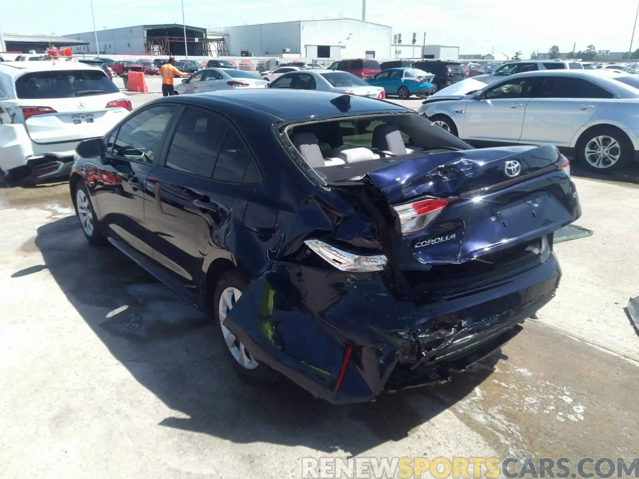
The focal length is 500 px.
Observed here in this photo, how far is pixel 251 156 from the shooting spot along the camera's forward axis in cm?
300

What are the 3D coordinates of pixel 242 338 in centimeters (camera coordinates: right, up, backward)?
(-41, -53, -267)

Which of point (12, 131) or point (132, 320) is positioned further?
point (12, 131)

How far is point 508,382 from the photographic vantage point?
3.21 m

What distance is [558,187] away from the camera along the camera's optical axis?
2.91m

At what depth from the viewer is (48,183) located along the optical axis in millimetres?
8303

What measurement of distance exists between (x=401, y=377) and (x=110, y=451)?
1590 millimetres

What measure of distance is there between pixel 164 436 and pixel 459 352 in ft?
5.43

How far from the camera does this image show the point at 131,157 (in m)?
4.20

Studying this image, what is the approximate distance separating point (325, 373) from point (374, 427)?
689 mm

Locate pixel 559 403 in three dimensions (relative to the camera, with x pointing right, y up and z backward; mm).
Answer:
(1437, -982, -3033)

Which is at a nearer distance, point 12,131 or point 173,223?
point 173,223

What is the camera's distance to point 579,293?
438 cm

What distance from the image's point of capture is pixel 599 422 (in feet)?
9.44

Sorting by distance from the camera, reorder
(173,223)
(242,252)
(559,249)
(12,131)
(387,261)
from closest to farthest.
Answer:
1. (387,261)
2. (242,252)
3. (173,223)
4. (559,249)
5. (12,131)

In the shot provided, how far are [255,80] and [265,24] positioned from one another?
2468 inches

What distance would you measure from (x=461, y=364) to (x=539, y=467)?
635mm

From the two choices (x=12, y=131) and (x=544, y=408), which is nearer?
(x=544, y=408)

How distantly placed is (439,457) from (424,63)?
2667 centimetres

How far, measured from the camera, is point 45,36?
76148mm

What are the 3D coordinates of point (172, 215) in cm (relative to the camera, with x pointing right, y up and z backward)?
(-105, 17, -357)

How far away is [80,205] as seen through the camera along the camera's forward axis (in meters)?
5.52

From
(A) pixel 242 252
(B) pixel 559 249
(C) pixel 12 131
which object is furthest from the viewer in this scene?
(C) pixel 12 131
